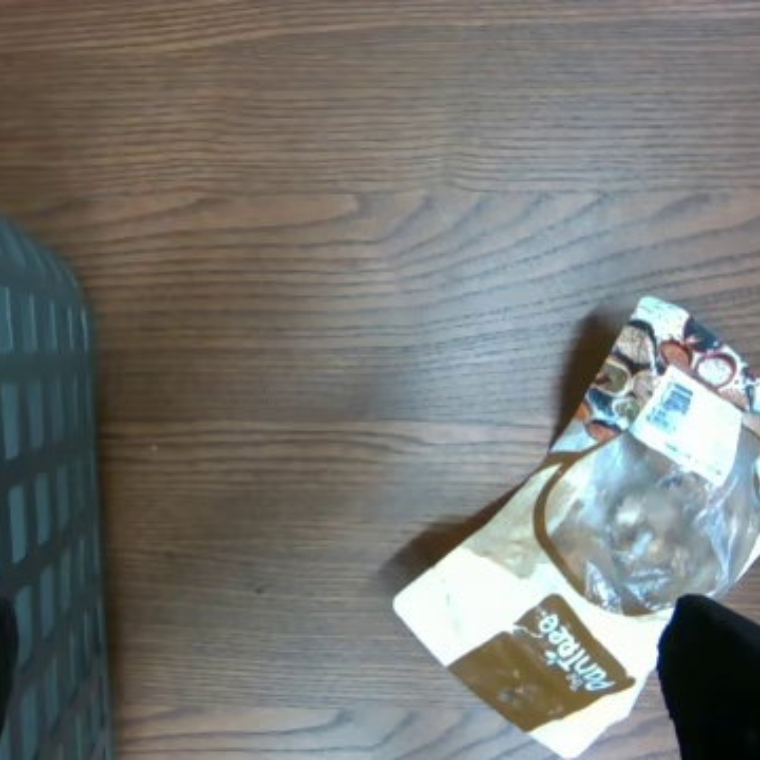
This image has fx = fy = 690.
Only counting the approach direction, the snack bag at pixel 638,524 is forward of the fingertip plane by 0.194 meters.
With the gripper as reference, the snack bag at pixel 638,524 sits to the right.
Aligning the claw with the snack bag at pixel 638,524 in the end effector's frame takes 0.149 meters to the right and 0.134 meters down.
